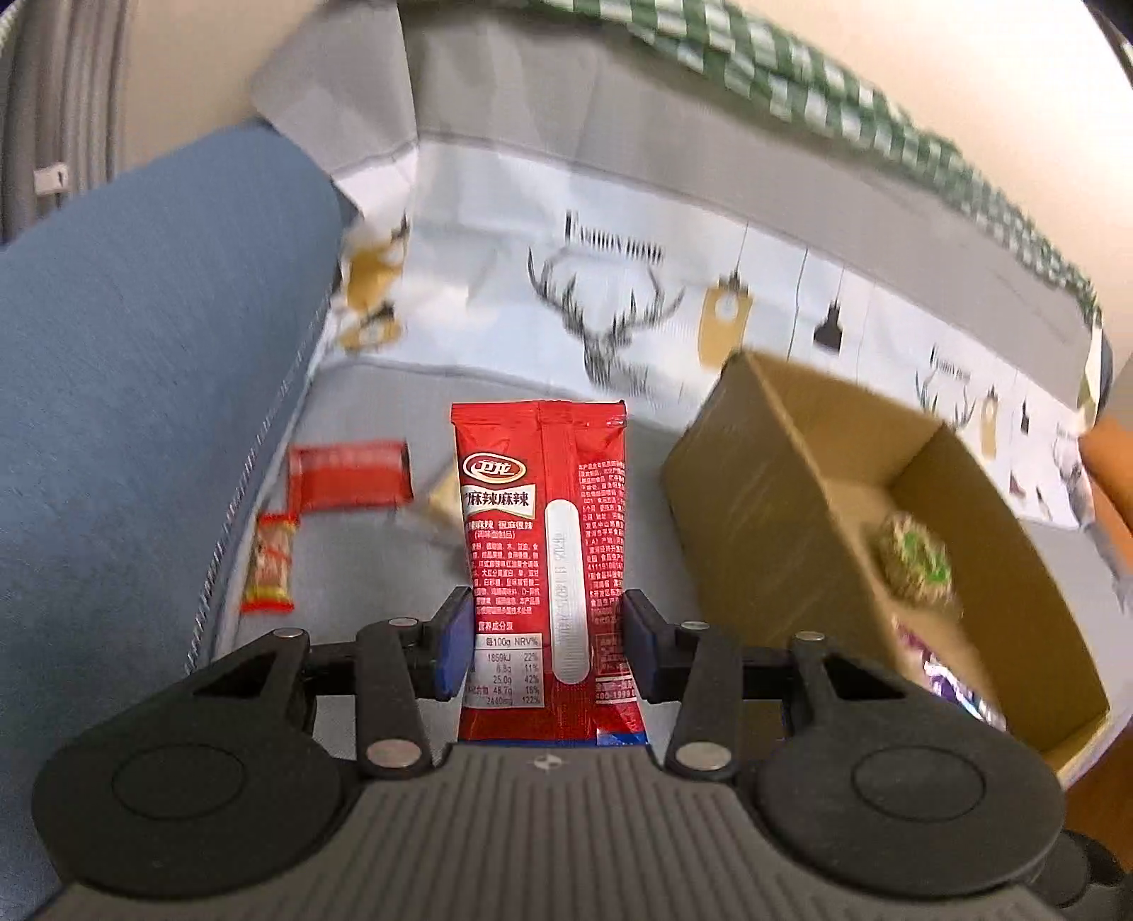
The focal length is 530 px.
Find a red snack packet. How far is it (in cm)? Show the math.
Position in the image: (542, 553)
Endpoints: (470, 574), (623, 571)
Apparent size = √((623 - 470)² + (574 - 571)²) = 153 px
True size ≈ 3.8 cm
Depth = focal length · true size / apparent size = 530 · 3.8 / 153 = 13.2 cm
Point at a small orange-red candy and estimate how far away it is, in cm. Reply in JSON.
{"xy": [271, 564], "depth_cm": 26.0}
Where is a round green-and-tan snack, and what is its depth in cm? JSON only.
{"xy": [914, 560], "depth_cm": 36.3}
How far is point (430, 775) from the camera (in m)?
0.057
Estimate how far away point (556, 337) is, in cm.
52.2
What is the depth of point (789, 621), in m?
0.240
